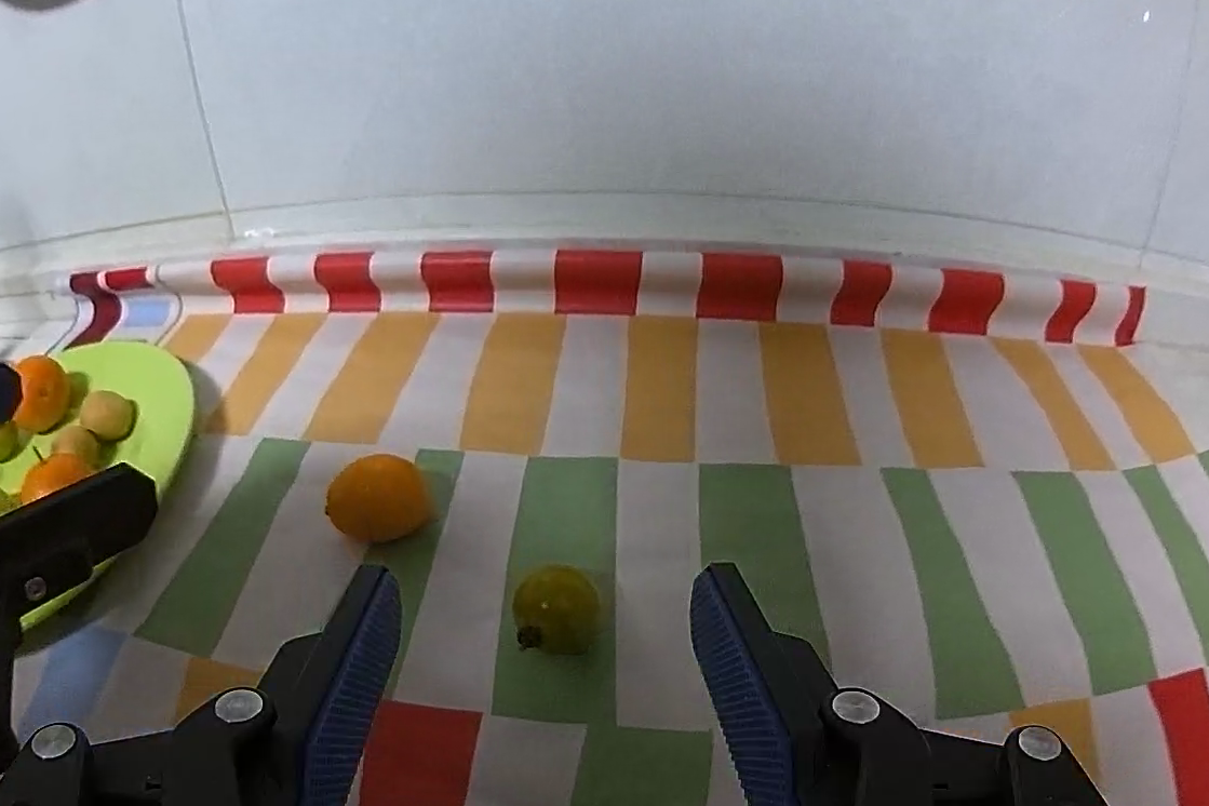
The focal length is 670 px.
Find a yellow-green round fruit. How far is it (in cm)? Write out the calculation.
Pixel: (556, 607)
Opposite edges: (512, 609), (601, 609)
Apparent size = 601 - 512 = 89 px
Physical size ≈ 2.7 cm
Depth = focal length × physical size / apparent size = 670 × 2.7 / 89 = 20.3 cm
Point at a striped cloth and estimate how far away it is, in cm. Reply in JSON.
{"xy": [946, 481], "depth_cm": 24.5}
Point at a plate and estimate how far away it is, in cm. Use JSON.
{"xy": [143, 373], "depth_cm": 31.5}
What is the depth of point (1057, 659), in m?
0.172
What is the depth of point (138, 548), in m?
0.240
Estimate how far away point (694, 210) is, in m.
0.335
